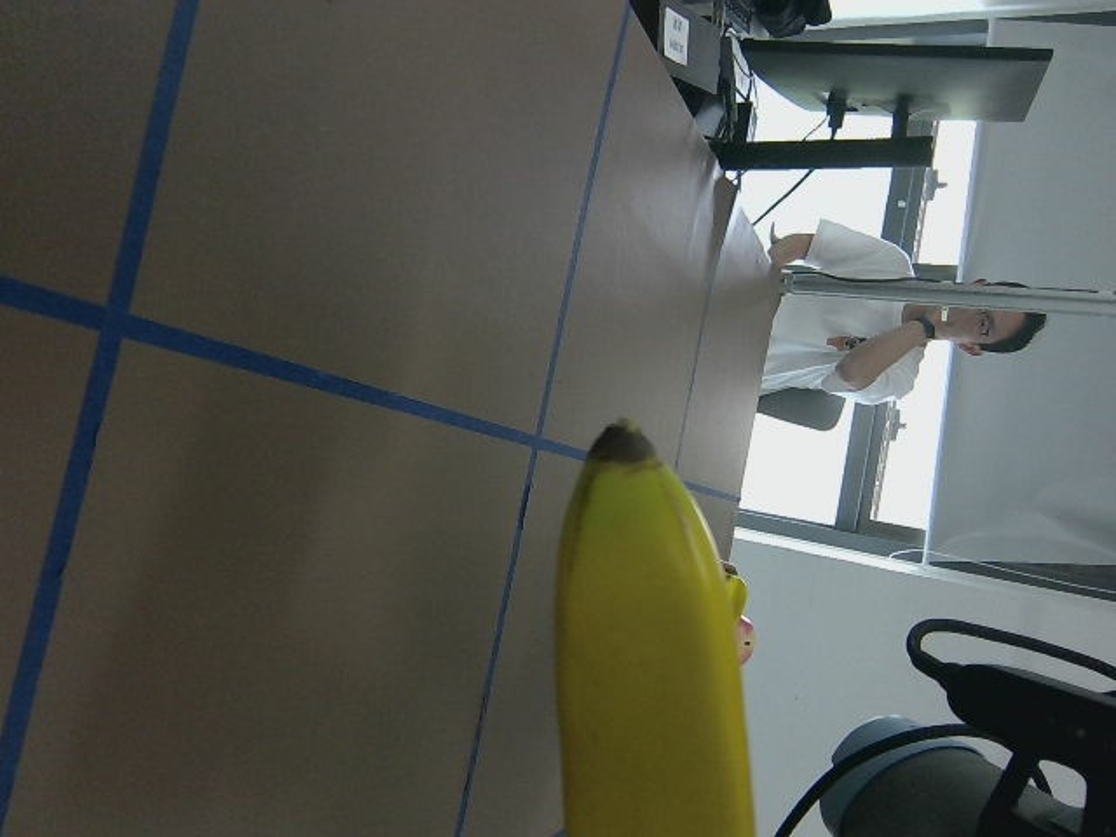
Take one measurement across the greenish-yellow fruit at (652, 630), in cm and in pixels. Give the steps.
Actual size ≈ 3.0 cm
Opposite edges: (558, 636), (732, 626)
Size in pixels = sqrt((732 - 558)^2 + (636 - 626)^2) = 174 px
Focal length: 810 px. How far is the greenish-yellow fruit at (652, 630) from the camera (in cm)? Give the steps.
Distance = focal length * actual size / size in pixels = 810 * 3.0 / 174 = 14.0 cm
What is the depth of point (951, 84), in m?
0.981
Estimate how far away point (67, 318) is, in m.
0.312
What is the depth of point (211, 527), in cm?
39.0
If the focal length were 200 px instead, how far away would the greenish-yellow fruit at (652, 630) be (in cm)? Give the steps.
Distance = focal length * actual size / size in pixels = 200 * 3.0 / 174 = 3.4 cm
